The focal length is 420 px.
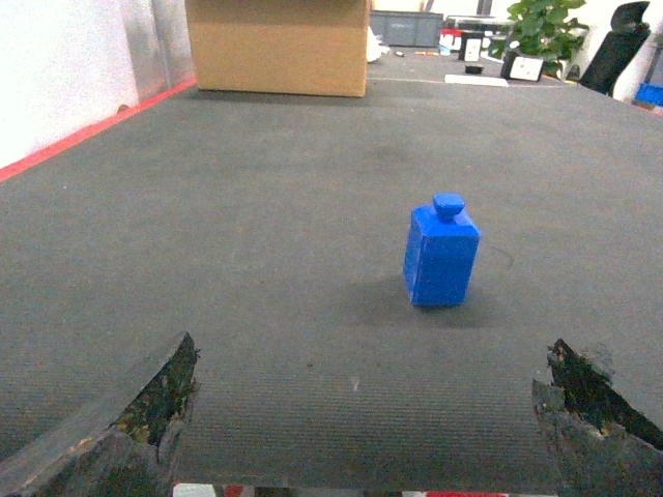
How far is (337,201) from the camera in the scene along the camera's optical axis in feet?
1.760

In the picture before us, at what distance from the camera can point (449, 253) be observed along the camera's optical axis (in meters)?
0.327

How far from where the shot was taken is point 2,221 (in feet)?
1.529

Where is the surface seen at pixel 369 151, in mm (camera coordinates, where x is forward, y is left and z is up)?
(724, -47, 186)

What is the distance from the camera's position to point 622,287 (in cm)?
39.0

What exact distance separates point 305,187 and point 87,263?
0.279 metres

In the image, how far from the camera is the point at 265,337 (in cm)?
32.1

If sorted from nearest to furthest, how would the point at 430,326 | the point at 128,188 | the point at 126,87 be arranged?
1. the point at 430,326
2. the point at 128,188
3. the point at 126,87

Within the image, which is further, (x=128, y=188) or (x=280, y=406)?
(x=128, y=188)

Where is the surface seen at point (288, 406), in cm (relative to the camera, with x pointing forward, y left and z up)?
(27.3, 3.5, -9.6)

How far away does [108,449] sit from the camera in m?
0.067

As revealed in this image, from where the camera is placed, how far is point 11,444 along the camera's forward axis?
9.74 inches

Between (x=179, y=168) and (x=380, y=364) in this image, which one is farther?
(x=179, y=168)

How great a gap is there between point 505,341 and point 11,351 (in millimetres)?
366

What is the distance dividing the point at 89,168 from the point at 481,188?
1.879 feet

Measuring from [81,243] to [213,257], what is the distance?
143 millimetres

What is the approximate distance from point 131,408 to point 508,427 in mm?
259

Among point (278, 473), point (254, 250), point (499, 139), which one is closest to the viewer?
point (278, 473)

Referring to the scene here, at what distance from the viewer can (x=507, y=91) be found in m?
1.330

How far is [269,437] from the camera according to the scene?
0.261 meters

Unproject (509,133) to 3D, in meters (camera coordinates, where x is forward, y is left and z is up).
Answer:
(0.870, -0.347, 0.264)

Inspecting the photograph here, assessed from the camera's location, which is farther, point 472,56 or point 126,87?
point 472,56

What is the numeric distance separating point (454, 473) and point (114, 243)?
1.243 feet
